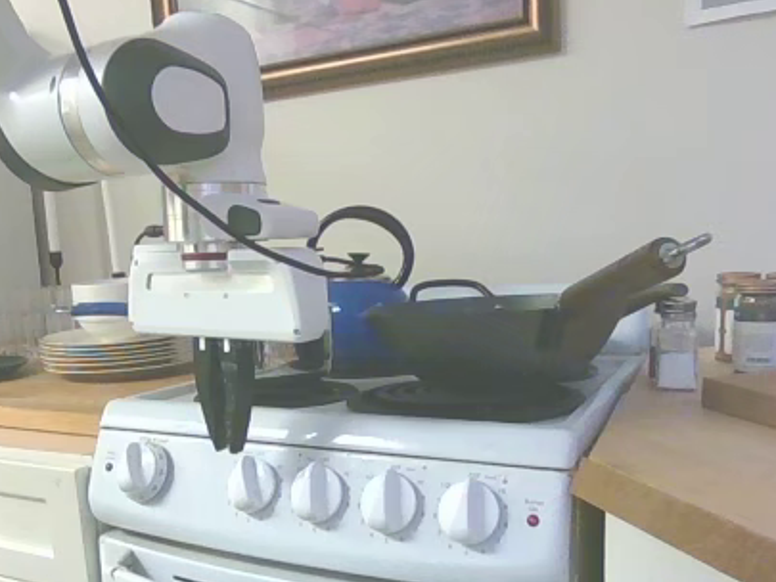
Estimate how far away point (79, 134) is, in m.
0.524
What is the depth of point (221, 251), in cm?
60.8
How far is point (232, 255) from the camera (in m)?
0.592
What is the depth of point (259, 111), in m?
0.610
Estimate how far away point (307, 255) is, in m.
0.587
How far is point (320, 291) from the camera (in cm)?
59.2
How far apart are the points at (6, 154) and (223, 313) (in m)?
0.201
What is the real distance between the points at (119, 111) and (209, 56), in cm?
10.4
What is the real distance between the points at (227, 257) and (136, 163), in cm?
11.1
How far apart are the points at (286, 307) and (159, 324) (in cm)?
14.3
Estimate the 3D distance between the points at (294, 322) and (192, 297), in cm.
11.0
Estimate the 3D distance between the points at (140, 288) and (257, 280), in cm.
13.4
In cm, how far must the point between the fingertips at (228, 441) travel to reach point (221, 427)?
1.8
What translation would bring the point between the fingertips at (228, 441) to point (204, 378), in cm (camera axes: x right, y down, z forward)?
-2.0, -5.5, -0.7
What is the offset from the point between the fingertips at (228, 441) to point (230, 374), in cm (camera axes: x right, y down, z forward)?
0.5, -5.9, -2.6
